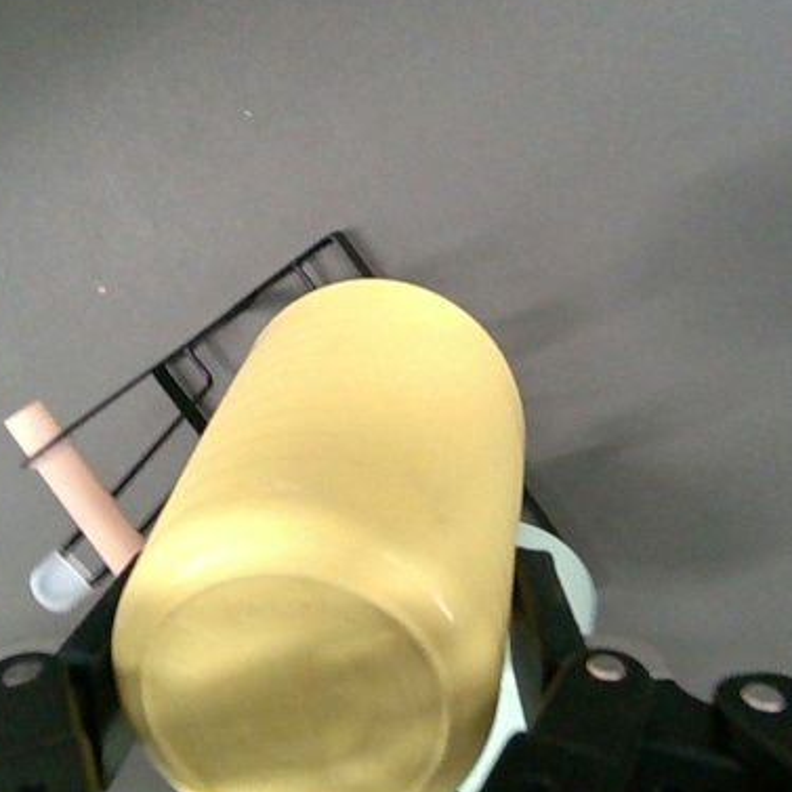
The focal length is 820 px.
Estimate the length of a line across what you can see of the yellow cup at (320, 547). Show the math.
Actual span ≈ 5.5 cm
Endpoints: (154, 530), (511, 568)
Span in the image = √((511 − 154)² + (568 − 530)²) = 359 px
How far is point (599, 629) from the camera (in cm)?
43.2
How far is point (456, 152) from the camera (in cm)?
38.1
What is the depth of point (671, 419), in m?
0.39
